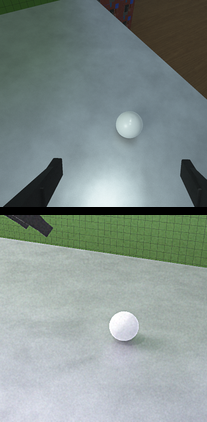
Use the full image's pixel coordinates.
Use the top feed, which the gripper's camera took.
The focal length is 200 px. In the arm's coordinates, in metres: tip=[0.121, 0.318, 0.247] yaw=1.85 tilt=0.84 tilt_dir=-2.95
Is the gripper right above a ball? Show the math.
Ball: at (129, 124)
Spot straight below the gripper: (108, 204)
Error right in the image ≈ 0.023 m
Error up in the image ≈ 0.102 m
Image right, in the arm's axes = (cos(yaw), sin(yaw)) = (cos(1.85), sin(1.85)) = (-0.276, 0.961)
Image up, in the arm's axes = (-sin(yaw), cos(yaw)) = (-0.961, -0.276)
Move = error right * image right + error up * image up = 0.023 * (-0.276, 0.961) + 0.102 * (-0.961, -0.276) = (-0.104, -0.006) m
New position = tip + move = (0.121, 0.318) + (-0.104, -0.006) = (0.017, 0.312) m
Length of the move = sqrt((-0.104)^2 + (-0.006)^2) = 0.104 m
Lined up (within 0.02 m)? 0.104 >= 0.02, so no
